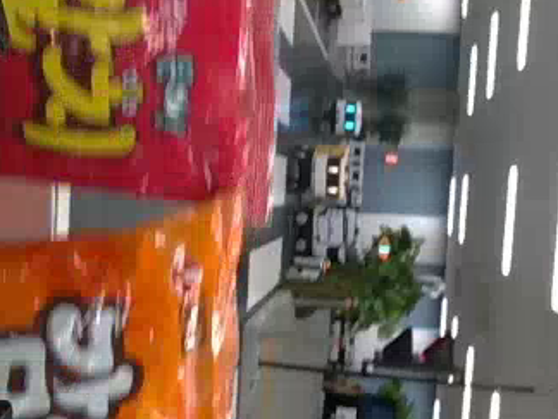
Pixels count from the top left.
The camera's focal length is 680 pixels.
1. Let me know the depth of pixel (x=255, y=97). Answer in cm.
29.3
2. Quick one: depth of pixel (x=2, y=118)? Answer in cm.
26.1
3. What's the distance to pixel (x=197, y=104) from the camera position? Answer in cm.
27.3
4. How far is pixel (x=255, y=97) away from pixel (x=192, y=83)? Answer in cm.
3.3
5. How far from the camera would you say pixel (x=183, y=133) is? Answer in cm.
27.3
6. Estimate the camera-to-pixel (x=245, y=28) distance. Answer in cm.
28.2
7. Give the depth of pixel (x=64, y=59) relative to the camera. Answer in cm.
25.5
